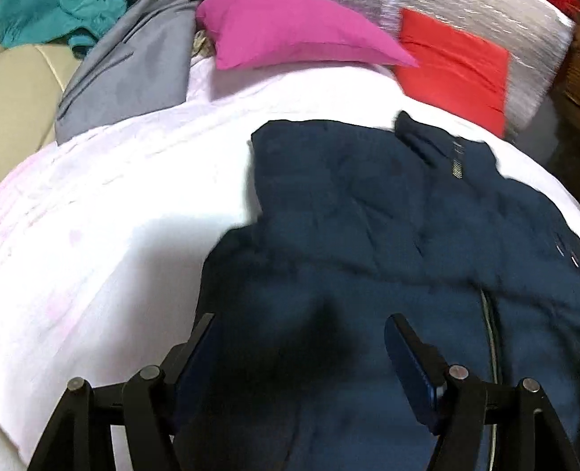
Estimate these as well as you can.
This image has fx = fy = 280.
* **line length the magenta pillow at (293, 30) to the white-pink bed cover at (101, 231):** 16 inches
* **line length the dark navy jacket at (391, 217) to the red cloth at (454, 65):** 30 inches
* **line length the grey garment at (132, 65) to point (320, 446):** 23 inches
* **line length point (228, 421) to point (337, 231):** 6 inches
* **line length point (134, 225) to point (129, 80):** 13 inches
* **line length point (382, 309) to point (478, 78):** 33 inches
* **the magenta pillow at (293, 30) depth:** 14 inches
